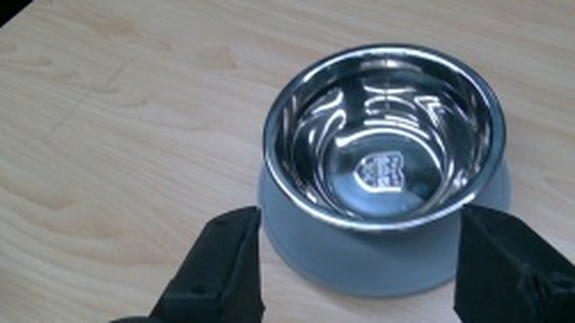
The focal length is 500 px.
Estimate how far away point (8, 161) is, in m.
0.383
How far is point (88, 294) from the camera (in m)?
0.315
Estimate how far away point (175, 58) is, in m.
0.416
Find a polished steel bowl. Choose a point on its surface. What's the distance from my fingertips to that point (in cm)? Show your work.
Where the fingertips would meet: at (359, 239), depth ~ 11.2 cm
Polished steel bowl: at (386, 129), depth ~ 33.0 cm
Ahead = object depth - fingertip depth = 33.0 - 11.2 = 21.8 cm
Right of the fingertips ~ 3.5 cm
Down from the fingertips ~ -6.0 cm
Distance = sqrt(ahead**2 + right**2 + down**2) = sqrt(21.8**2 + 3.5**2 + (-6.0)**2) = 22.9 cm
